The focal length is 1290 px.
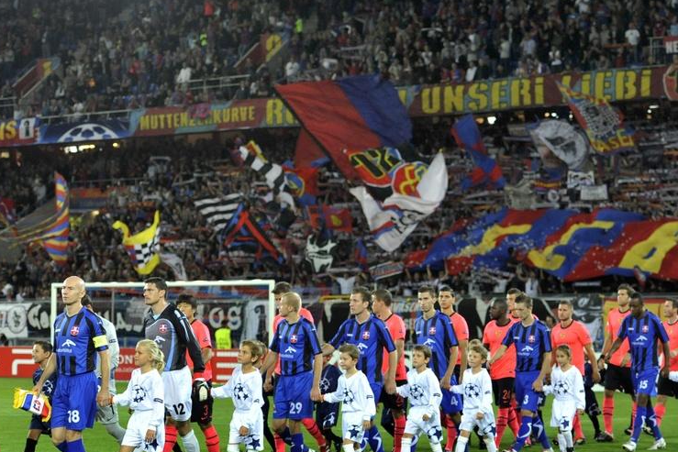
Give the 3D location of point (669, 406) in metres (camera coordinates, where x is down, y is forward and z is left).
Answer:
(3.57, 25.40, -6.53)

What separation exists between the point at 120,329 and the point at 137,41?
17287 mm

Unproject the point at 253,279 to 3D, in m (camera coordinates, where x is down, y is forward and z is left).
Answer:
(1.59, 38.48, 2.55)

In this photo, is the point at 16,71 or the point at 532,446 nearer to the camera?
the point at 532,446

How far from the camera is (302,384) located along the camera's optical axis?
14.0 m

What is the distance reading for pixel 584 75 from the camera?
3586 cm

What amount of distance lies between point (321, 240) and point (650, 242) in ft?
30.9

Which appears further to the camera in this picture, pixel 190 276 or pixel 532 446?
pixel 190 276

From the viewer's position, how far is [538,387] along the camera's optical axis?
16.7m

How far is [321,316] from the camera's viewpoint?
106ft

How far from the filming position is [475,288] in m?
35.3

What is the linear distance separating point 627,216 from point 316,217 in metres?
9.33

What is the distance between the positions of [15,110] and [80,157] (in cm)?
300

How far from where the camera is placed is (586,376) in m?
19.3

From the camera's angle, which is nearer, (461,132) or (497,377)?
(497,377)

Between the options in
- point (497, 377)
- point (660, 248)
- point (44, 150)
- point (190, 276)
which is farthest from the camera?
point (44, 150)

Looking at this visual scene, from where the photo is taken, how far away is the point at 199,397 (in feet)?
44.7

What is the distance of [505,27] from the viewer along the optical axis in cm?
3899

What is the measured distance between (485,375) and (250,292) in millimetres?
16534

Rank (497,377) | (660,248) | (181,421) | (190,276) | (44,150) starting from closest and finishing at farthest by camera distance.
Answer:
(181,421) < (497,377) < (660,248) < (190,276) < (44,150)

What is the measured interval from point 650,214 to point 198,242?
14254mm

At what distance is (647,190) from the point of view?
35.8 meters

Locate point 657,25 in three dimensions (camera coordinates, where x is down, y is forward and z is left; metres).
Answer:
(-5.67, 36.51, -8.99)
